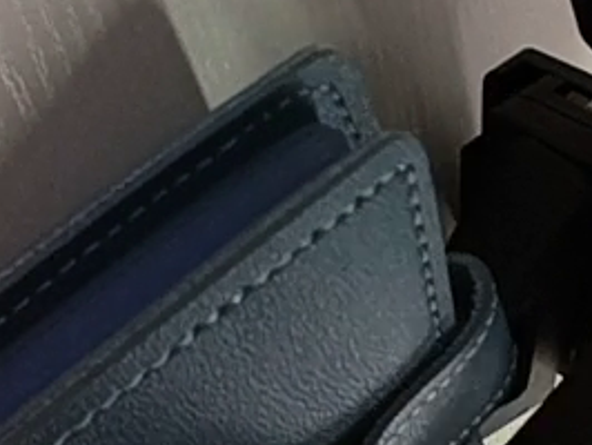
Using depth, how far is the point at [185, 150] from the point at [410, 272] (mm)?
29
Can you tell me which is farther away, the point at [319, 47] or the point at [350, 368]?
point at [319, 47]
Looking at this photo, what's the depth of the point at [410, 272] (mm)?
84
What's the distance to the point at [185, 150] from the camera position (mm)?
76
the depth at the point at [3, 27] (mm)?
75
